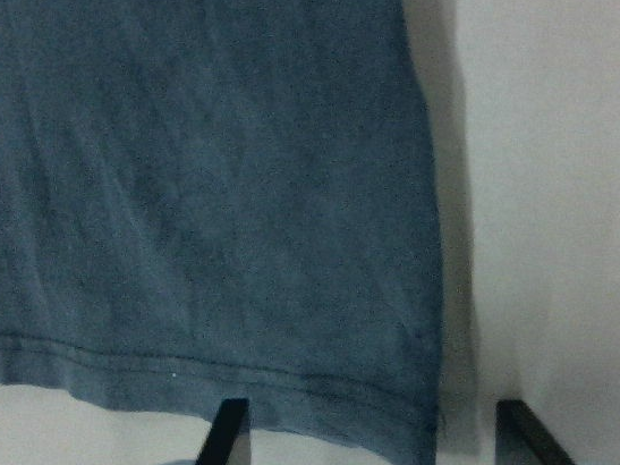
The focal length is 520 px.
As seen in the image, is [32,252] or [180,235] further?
[32,252]

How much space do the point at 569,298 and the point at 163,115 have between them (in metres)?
0.128

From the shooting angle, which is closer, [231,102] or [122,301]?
[231,102]

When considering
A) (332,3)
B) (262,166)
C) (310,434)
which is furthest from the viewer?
(310,434)

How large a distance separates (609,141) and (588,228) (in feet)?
0.071

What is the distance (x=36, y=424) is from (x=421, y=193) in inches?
7.97

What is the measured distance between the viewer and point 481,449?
0.155 meters

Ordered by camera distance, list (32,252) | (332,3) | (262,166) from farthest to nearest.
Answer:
1. (32,252)
2. (262,166)
3. (332,3)

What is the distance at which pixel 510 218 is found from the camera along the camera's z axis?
0.438 ft

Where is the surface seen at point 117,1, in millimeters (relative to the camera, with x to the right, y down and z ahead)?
(-57, -68, 156)

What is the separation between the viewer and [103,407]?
0.203m

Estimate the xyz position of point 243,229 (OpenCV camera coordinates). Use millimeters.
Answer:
(-21, -1, 162)

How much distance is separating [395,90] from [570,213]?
54 millimetres

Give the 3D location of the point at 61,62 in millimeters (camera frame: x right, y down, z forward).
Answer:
(-79, -54, 170)

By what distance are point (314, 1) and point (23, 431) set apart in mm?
225

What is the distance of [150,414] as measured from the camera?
207 mm

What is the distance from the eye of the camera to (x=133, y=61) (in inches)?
6.36

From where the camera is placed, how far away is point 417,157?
13.6 centimetres

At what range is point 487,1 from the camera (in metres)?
0.122

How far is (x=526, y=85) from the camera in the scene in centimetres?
12.4

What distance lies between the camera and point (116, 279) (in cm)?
18.8

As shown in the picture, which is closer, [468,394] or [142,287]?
[468,394]

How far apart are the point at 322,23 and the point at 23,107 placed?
4.31 inches
